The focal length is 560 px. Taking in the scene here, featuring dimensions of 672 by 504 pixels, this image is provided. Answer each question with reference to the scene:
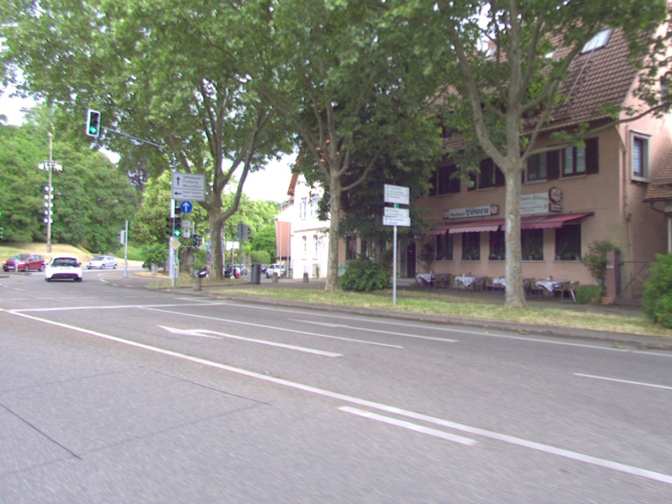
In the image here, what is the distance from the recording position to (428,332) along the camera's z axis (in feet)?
38.0

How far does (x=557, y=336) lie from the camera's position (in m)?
11.1

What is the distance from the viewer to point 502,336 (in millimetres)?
11232

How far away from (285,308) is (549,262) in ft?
36.2

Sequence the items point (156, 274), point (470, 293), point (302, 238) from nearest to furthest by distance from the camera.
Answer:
point (470, 293) → point (156, 274) → point (302, 238)

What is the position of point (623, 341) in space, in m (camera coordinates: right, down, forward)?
(5.70, 1.73, 10.59)

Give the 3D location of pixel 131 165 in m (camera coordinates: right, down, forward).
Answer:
(-11.59, -4.83, 32.91)

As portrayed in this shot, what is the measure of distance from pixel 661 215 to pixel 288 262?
1582 inches

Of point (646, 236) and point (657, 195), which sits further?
point (646, 236)

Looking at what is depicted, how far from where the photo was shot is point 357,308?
53.0 ft

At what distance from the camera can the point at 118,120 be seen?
34320mm

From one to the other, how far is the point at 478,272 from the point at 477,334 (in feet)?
46.2

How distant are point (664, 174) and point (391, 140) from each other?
994 centimetres

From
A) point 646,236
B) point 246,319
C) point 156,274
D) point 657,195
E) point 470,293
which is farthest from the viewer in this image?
point 156,274

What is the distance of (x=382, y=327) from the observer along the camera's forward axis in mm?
12474

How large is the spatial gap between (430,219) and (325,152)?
6929mm

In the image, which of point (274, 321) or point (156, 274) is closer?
point (274, 321)

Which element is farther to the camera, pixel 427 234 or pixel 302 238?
pixel 302 238

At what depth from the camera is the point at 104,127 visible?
95.7ft

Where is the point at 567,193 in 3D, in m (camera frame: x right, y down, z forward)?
(9.09, -2.23, 21.03)

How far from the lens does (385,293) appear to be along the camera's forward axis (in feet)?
77.6

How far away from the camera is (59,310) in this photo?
15.0 metres

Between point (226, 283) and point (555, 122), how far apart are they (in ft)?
59.2
